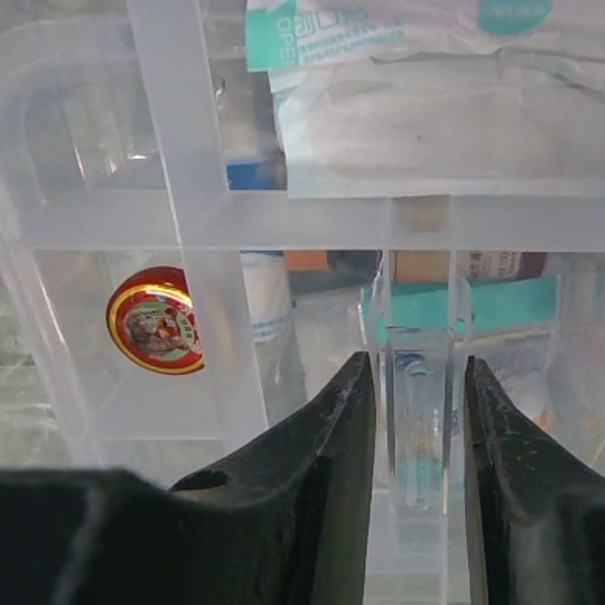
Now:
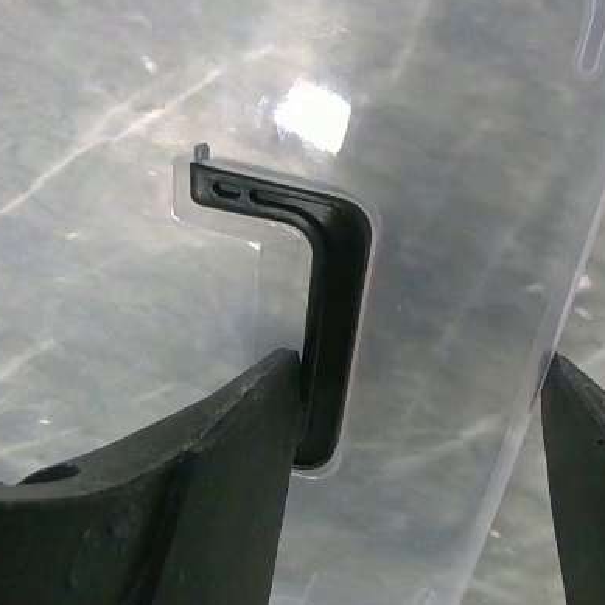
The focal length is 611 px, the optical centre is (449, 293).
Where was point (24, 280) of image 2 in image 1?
out of view
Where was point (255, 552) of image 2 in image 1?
on the gripper
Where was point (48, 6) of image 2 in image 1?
out of view
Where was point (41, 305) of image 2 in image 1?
out of view
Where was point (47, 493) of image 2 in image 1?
on the gripper
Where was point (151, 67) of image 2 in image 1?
out of view
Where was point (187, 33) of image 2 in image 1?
out of view
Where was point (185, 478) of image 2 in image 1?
on the gripper
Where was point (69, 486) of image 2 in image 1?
on the gripper
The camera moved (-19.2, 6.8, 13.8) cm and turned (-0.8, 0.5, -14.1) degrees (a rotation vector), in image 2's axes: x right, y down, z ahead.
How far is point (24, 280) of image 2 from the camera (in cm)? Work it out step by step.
Match in image 1: out of view, so can't triangulate
Estimated depth ≈ 17.3 cm
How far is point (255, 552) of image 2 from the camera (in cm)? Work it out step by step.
Match in image 1: it moves with the camera, so can't triangulate
Estimated depth ≈ 10.9 cm
